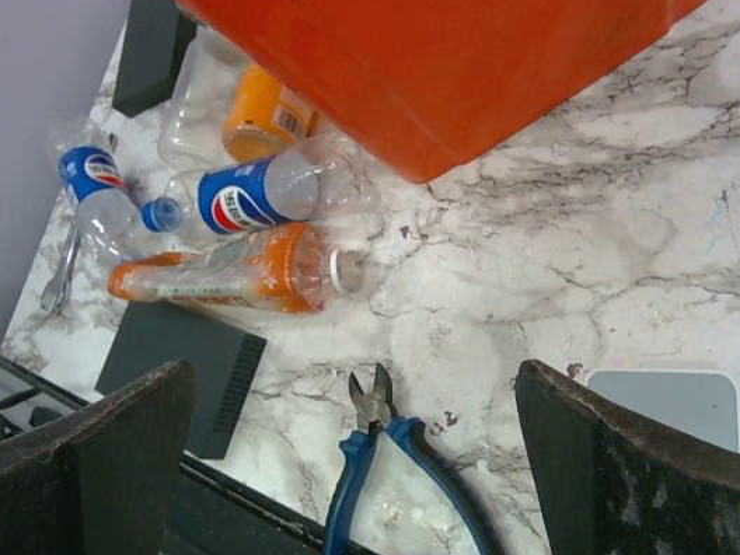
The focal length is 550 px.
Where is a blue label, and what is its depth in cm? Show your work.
Location: (234, 205)
Edges: (232, 168), (248, 229)
Apparent size = √((248 - 232)² + (229 - 168)²) = 63 px
Actual size ≈ 4.7 cm
Distance from the camera = focal length · actual size / apparent size = 550 · 4.7 / 63 = 41.0 cm
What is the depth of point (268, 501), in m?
0.395
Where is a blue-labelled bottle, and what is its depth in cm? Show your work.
Location: (309, 181)
Edges: (250, 163), (264, 228)
Apparent size = √((264 - 250)² + (228 - 163)²) = 66 px
Actual size ≈ 4.8 cm
Distance from the camera = focal length · actual size / apparent size = 550 · 4.8 / 66 = 40.0 cm
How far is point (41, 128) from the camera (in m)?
0.698
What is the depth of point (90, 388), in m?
0.540
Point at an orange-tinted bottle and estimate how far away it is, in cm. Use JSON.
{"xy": [281, 268], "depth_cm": 37.7}
